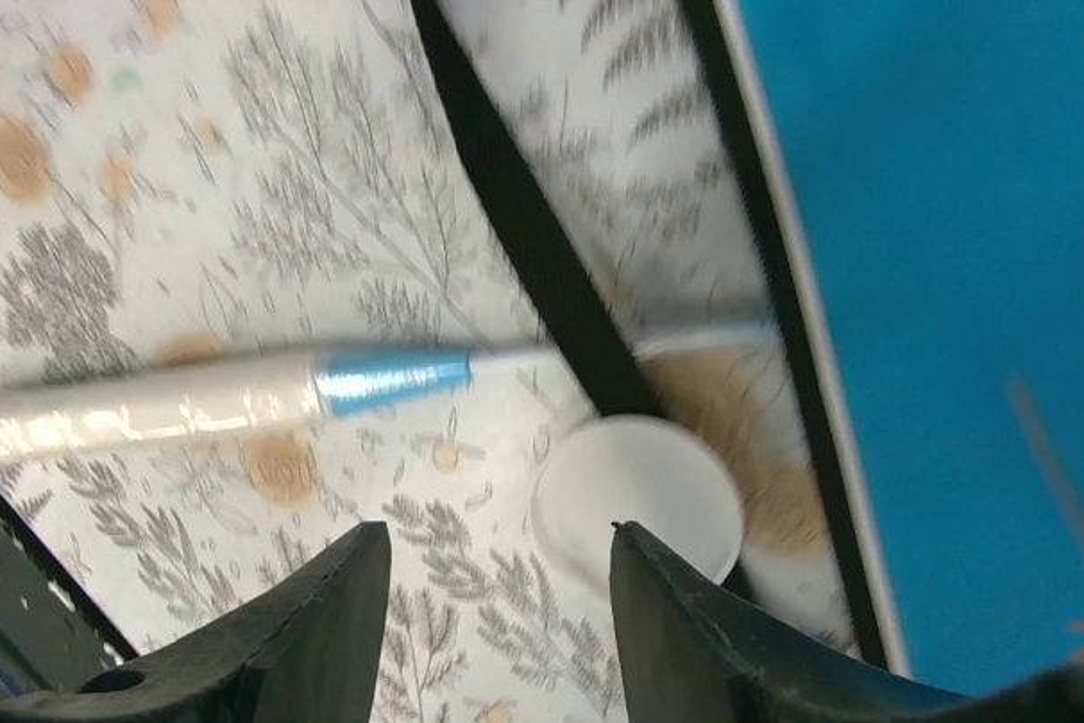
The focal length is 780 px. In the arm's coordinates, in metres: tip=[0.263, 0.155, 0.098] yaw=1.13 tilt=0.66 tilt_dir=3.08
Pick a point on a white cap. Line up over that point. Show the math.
White cap: pixel (628, 473)
Going straight down, the gripper lands at: (587, 419)
Offset right in the image ≈ 0.013 m
Offset up in the image ≈ -0.017 m
Image right, in the arm's axes = (cos(yaw), sin(yaw)) = (cos(1.13), sin(1.13)) = (0.427, 0.904)
Image up, in the arm's axes = (-sin(yaw), cos(yaw)) = (-0.904, 0.427)
Move = offset right × image right + offset up × image up = 0.013 × (0.427, 0.904) + (-0.017) × (-0.904, 0.427) = (0.021, 0.004) m
Target = tip + move = (0.263, 0.155) + (0.021, 0.004) = (0.284, 0.159) m
Length of the move = √(0.021² + 0.004²) = 0.021 m
Lined up already (within 0.02 m)? 0.021 ≥ 0.02, so no
